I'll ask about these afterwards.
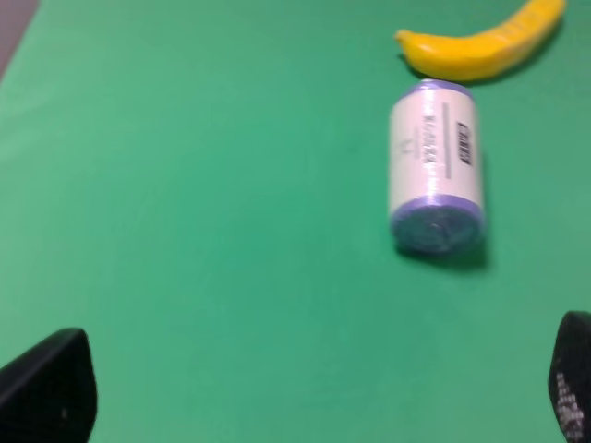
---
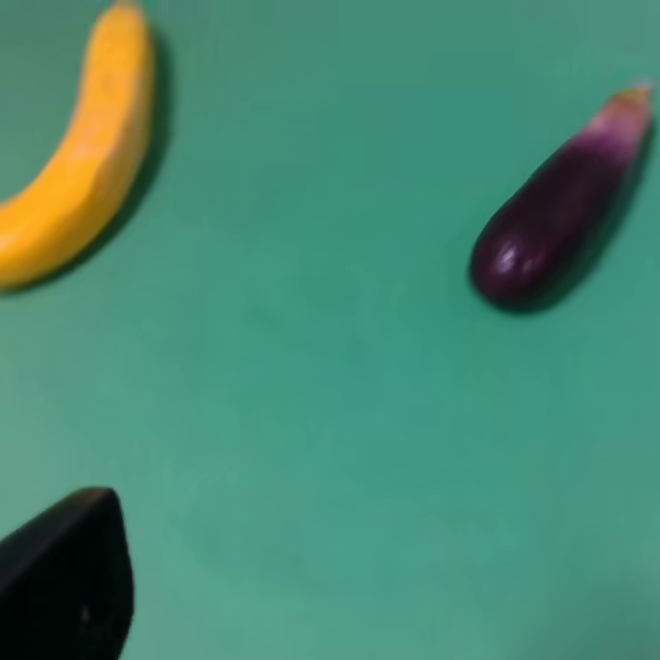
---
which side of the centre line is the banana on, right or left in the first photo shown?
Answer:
right
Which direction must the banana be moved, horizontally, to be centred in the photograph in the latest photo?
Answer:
right
